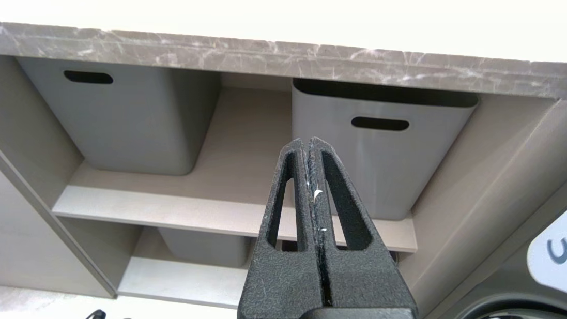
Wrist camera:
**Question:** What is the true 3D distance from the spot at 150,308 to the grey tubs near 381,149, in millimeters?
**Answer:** Approximately 804 millimeters.

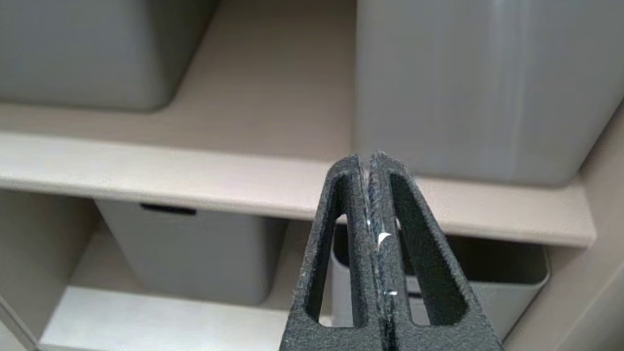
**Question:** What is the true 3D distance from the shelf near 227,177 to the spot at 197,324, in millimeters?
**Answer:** Approximately 410 millimeters.

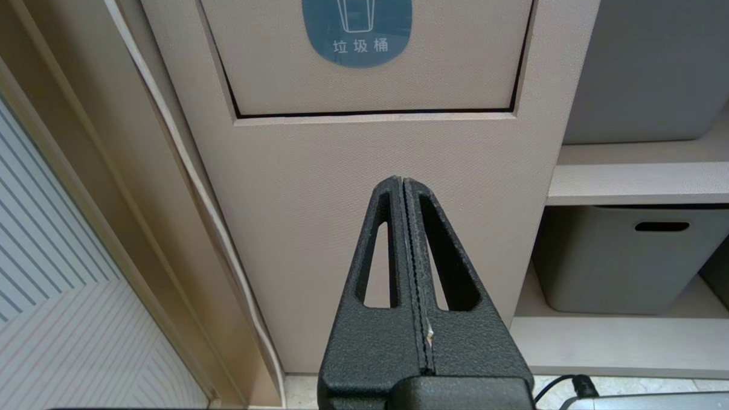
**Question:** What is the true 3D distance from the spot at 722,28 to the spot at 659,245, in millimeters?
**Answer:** Approximately 323 millimeters.

